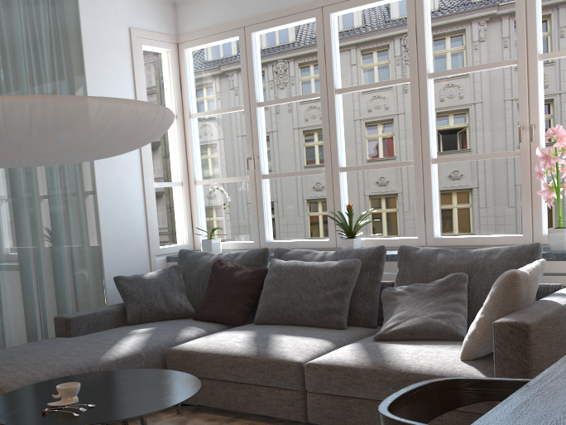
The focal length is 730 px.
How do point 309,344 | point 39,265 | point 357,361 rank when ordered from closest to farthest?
point 357,361 < point 309,344 < point 39,265

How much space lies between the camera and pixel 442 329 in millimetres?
3603

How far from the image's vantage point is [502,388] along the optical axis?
198 centimetres

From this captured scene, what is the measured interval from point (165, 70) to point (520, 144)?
131 feet

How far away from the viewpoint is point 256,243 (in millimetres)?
5600

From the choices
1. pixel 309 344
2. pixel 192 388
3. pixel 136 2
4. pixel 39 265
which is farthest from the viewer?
pixel 136 2

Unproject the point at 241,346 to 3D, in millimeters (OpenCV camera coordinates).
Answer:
(-225, 721, 3888)

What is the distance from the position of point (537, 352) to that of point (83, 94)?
359 centimetres

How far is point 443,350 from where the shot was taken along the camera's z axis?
342 cm

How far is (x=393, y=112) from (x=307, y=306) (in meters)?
60.8

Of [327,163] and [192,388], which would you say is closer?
[192,388]

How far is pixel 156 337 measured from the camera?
168 inches

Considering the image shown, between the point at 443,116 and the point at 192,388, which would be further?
the point at 443,116

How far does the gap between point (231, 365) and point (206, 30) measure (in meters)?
2.97

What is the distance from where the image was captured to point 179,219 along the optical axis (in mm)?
42766

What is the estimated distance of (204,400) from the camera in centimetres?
392

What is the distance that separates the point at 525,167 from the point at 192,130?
21.2 m

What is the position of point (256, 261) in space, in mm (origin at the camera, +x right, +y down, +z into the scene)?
(-178, 325, 4830)

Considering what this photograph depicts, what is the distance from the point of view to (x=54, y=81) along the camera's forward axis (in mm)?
5002

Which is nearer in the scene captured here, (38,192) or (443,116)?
(38,192)

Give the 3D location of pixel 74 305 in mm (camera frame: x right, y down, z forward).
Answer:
(-1445, 641, 5015)

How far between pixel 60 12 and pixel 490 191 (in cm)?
5691

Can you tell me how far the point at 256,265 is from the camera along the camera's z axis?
15.8 ft
